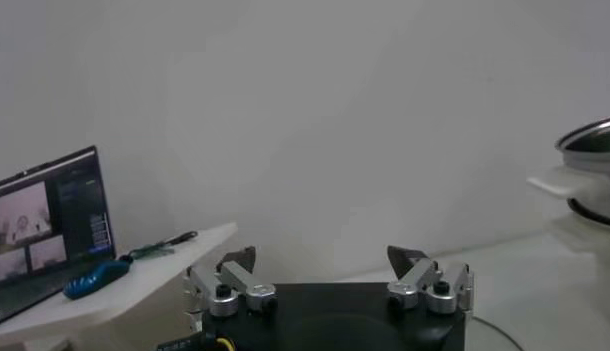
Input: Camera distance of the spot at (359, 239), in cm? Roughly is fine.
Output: 77
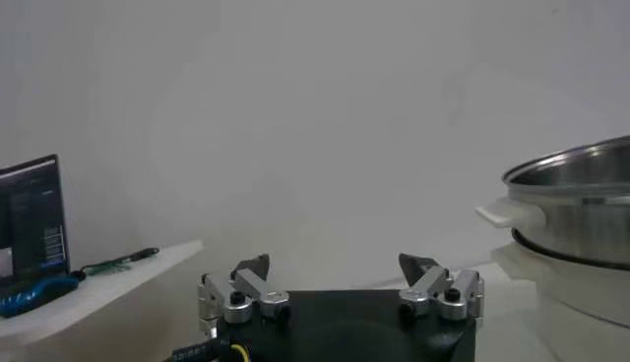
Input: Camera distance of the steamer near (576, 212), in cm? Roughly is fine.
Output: 30
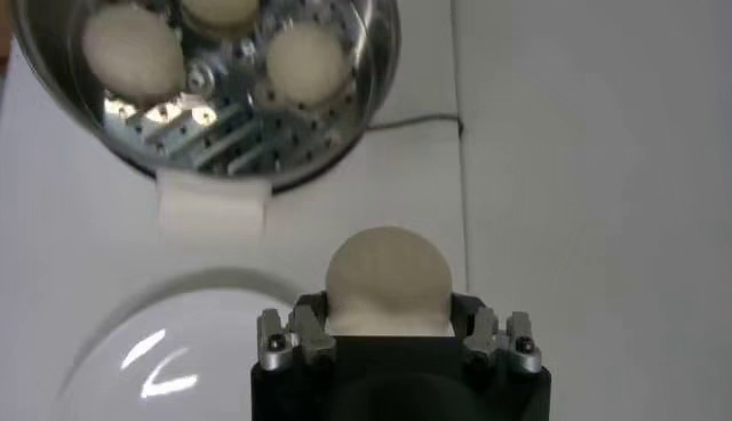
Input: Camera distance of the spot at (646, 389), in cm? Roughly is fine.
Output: 61
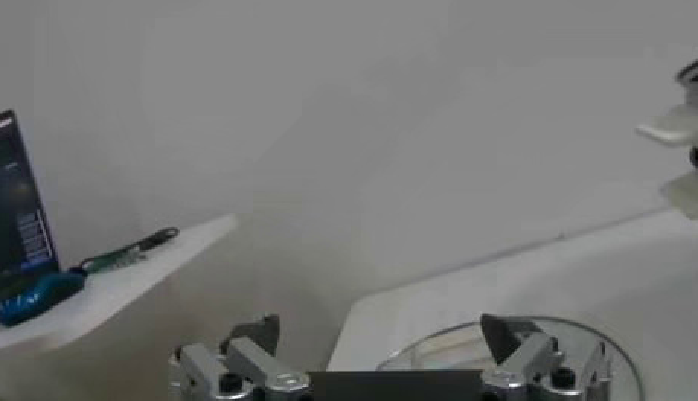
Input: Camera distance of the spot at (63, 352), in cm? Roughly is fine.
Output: 102
